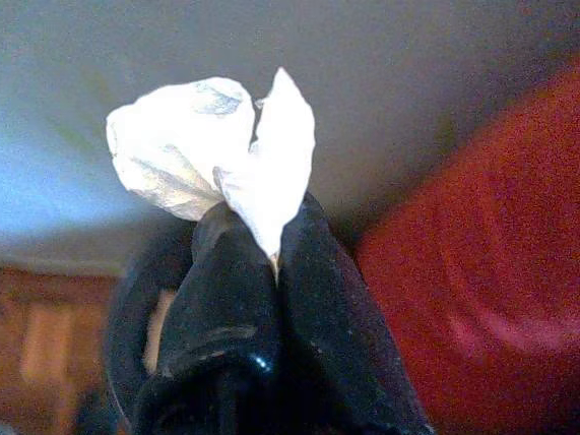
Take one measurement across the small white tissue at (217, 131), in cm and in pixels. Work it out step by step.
Real size ≈ 3.2 cm
Opposite edges: (179, 215), (239, 84)
Apparent size = sqrt((239 - 179)^2 + (215 - 84)^2) = 144 px
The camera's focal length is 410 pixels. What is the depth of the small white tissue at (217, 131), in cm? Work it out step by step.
Depth = focal length * real size / apparent size = 410 * 3.2 / 144 = 9.1 cm
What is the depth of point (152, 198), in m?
0.096
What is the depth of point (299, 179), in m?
0.077
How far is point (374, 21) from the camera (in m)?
0.200
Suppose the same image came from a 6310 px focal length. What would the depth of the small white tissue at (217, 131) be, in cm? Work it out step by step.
Depth = focal length * real size / apparent size = 6310 * 3.2 / 144 = 140.2 cm
